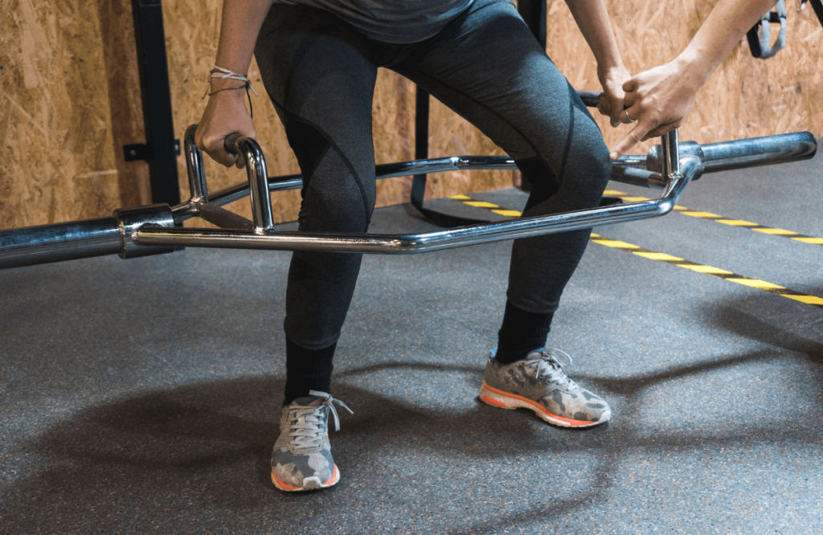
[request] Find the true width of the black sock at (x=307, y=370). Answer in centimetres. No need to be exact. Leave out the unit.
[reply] 9
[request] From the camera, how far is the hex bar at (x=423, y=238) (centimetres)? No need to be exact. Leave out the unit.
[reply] 159
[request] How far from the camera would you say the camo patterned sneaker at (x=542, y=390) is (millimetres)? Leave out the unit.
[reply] 2079
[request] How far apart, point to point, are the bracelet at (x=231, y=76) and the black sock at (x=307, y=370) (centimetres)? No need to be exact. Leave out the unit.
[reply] 53
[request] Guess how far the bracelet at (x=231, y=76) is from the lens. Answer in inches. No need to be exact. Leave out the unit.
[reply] 67
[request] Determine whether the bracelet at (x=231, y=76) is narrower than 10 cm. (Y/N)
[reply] Y
